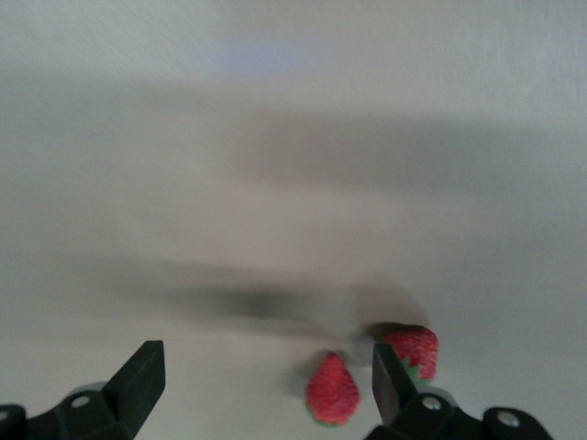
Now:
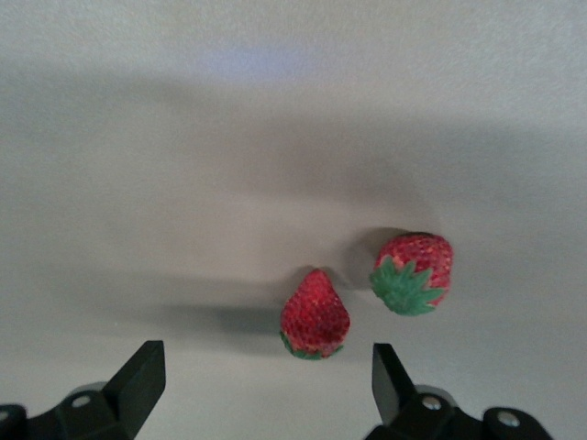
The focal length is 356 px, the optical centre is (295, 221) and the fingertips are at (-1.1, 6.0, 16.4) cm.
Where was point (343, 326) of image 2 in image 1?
[354, 402]
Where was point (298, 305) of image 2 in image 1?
[319, 385]
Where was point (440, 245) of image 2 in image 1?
[428, 340]
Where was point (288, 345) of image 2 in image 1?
[311, 416]
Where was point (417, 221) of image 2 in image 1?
[410, 315]
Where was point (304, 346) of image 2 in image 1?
[324, 418]
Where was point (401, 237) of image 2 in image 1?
[398, 333]
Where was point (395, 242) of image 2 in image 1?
[393, 339]
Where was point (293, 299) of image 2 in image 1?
[314, 379]
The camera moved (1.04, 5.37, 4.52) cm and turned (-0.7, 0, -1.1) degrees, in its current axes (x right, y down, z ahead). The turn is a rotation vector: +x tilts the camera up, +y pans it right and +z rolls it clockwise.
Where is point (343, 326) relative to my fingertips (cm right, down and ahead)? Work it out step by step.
In image 1: (354, 402)
Lens distortion: small
Corrected for the turn = (354, 402) rotated by (0.7, 0, 1.1) degrees = (350, 398)
Shift in y = 398 - 326 = 72 px
Pixels from centre = 398 - 221 = 177 px
Depth = (focal length · move down - pixels from centre · move ahead) / shift = (356 · 5.37 - 177 · 4.52) / 72 = (1911.72 - 800.04) / 72 = 1111.68 / 72 = 15.4 cm
Right of the camera = (x - centre x) · depth / focal length = (343 - 295) · 15.4 / 356 = 2.1 cm
Down from the camera = (y - centre y) · depth / focal length = (326 - 221) · 15.4 / 356 = 4.5 cm
Offset = (right, down, depth) - fingertips = (2.1, 4.5, 15.4) - (-1.1, 6.0, 16.4) = (3.2, -1.5, -1.0) cm
Between the fingers? maybe
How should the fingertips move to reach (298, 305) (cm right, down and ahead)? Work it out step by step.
In image 1: (319, 385)
Lens distortion: small
Corrected for the turn = (319, 385) rotated by (0.7, 0, 1.1) degrees = (316, 380)
Shift in y = 380 - 305 = 75 px
Pixels from centre = 380 - 221 = 159 px
Depth = (focal length · move down - pixels from centre · move ahead) / shift = (356 · 5.37 - 159 · 4.52) / 75 = (1911.72 - 718.68) / 75 = 1193.04 / 75 = 15.9 cm
Right of the camera = (x - centre x) · depth / focal length = (298 - 295) · 15.9 / 356 = 0.1 cm
Down from the camera = (y - centre y) · depth / focal length = (305 - 221) · 15.9 / 356 = 3.8 cm
Offset = (right, down, depth) - fingertips = (0.1, 3.8, 15.9) - (-1.1, 6.0, 16.4) = (1.2, -2.2, -0.5) cm
Between the fingers? no
